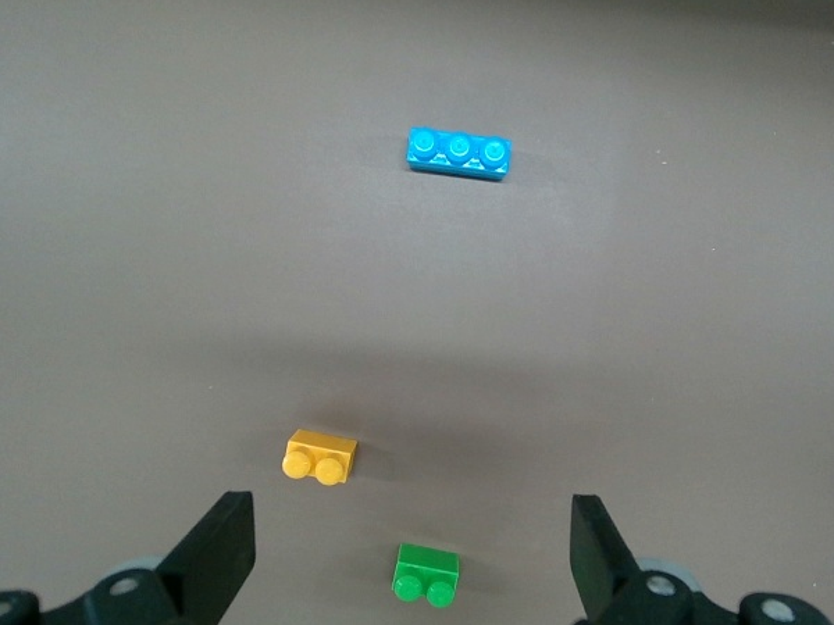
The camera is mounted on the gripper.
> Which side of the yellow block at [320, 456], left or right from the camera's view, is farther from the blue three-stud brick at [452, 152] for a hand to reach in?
left
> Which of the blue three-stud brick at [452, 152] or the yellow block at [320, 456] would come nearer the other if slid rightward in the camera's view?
the yellow block
